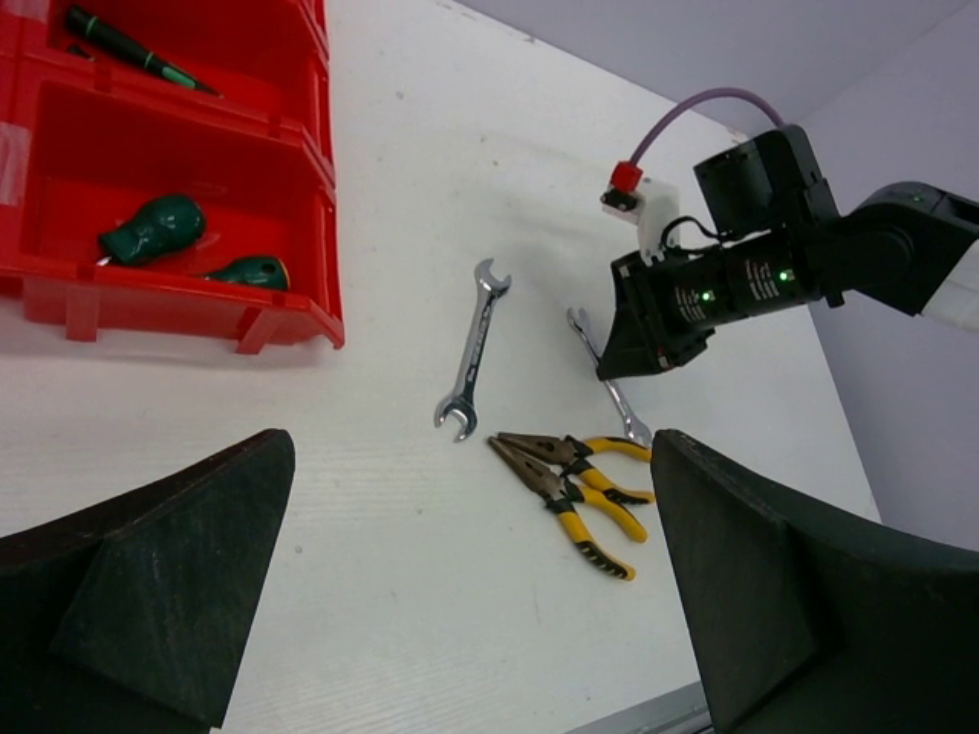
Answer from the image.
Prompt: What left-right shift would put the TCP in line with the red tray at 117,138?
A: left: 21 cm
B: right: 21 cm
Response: A

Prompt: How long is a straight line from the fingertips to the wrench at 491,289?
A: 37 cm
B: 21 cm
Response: A

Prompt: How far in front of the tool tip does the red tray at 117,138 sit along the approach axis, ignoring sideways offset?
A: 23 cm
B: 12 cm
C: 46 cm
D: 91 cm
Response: A

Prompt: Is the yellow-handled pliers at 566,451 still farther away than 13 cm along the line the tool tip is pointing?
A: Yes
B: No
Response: A

